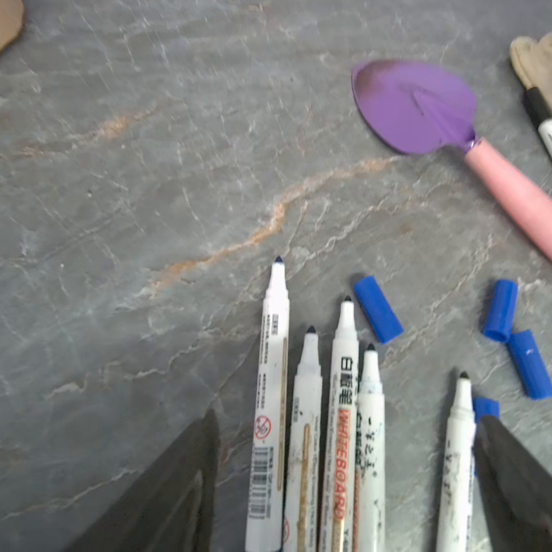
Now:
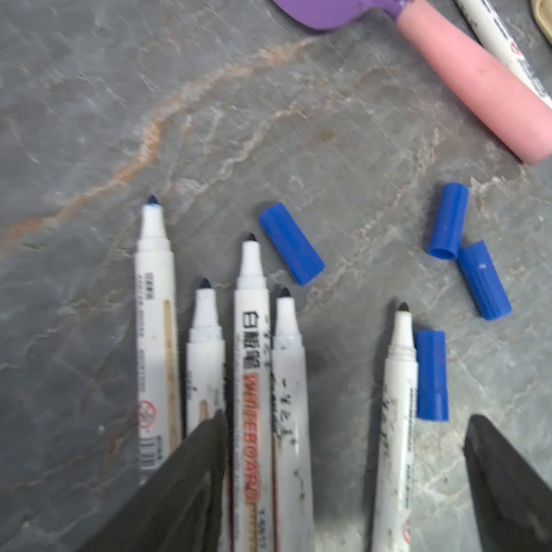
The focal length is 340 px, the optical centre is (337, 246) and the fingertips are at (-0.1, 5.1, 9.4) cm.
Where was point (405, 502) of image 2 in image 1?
[466, 549]
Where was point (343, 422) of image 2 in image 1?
[409, 469]
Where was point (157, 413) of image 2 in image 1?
[271, 427]
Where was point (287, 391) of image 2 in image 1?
[371, 429]
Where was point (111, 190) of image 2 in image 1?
[246, 248]
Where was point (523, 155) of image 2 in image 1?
out of view
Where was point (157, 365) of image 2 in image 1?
[275, 388]
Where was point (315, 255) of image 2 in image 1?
[396, 320]
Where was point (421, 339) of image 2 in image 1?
[479, 406]
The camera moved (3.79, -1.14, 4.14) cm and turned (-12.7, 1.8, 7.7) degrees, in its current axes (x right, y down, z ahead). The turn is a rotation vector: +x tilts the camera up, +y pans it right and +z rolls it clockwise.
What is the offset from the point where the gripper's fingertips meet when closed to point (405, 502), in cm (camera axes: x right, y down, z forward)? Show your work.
Match in image 1: (466, 549)
Lens distortion: small
Corrected for the turn = (466, 549) rotated by (12.7, -1.8, -7.7) degrees = (465, 417)
Disparity in y = 417 - 502 = -85 px
Pixels from centre = 417 - 246 = 171 px
Depth = (focal length * move down - pixels from centre * move ahead) / disparity = (340 * (-1.14) - 171 * 4.14) / (-85) = (-387.6 - 707.94) / (-85) = -1095.54 / (-85) = 12.9 cm
Right of the camera ≈ 2.6 cm
Down from the camera ≈ 9.1 cm
Offset = (right, down, depth) - fingertips = (2.6, 9.1, 12.9) - (-0.1, 5.1, 9.4) = (2.7, 4.0, 3.5) cm
Between the fingers? no
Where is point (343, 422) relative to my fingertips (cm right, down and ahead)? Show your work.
Match in image 1: (409, 469)
Lens distortion: small
Corrected for the turn = (409, 469) rotated by (12.7, -1.8, -7.7) degrees = (412, 363)
Disparity in x = 412 - 343 = 69 px
Pixels from centre = 412 - 337 = 75 px
Depth = (focal length * move right - pixels from centre * move ahead) / disparity = (340 * 3.79 - 75 * 4.14) / 69 = (1288.6 - 310.5) / 69 = 978.1 / 69 = 14.2 cm
Right of the camera ≈ 0.2 cm
Down from the camera ≈ 6.9 cm
Offset = (right, down, depth) - fingertips = (0.2, 6.9, 14.2) - (-0.1, 5.1, 9.4) = (0.3, 1.8, 4.8) cm
Between the fingers? no
